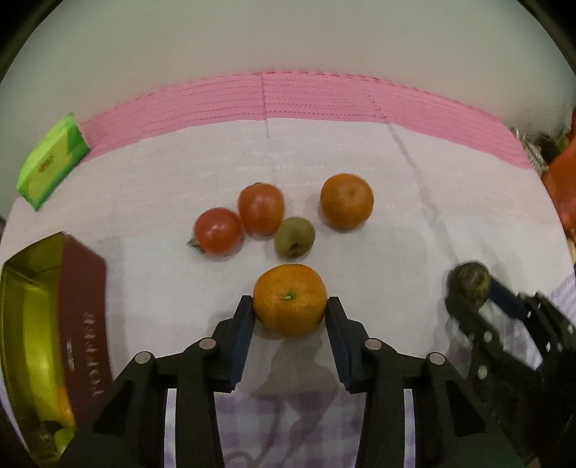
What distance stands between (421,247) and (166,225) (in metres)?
0.203

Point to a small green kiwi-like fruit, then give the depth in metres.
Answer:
[294, 237], 0.132 metres

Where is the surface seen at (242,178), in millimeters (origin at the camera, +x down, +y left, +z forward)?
(-54, 38, 174)

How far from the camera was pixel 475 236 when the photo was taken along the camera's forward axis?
0.163 metres

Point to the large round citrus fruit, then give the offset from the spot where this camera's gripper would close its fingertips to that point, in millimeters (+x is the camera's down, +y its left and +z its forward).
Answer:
(290, 300), offset (-8, -1, -26)

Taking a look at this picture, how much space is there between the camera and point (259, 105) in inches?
8.84

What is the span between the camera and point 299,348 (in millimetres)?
123

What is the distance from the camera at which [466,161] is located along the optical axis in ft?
0.697

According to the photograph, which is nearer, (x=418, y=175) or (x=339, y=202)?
(x=339, y=202)

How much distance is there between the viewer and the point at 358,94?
0.250 m

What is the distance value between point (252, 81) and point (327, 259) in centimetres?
27.7

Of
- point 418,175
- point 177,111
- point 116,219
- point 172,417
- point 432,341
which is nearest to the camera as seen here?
point 172,417

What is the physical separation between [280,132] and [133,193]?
6.11 inches

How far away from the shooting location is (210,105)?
0.739ft

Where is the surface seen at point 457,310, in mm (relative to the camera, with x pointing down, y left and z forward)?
(49, -124, 124)

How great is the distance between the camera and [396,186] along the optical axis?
18.0 centimetres

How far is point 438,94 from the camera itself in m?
0.296

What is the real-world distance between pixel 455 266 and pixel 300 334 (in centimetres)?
14.4

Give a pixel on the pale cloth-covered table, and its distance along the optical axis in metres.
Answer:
[360,259], 0.149 metres
